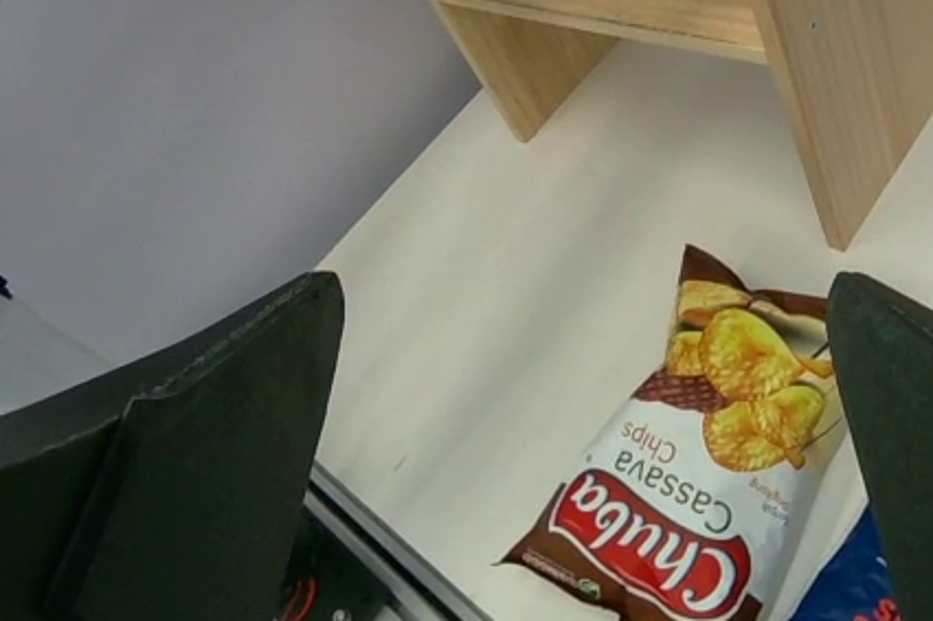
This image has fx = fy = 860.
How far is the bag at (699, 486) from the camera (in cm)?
56.4
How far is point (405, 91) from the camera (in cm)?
102.1
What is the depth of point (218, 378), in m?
0.10
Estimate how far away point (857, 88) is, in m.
0.64
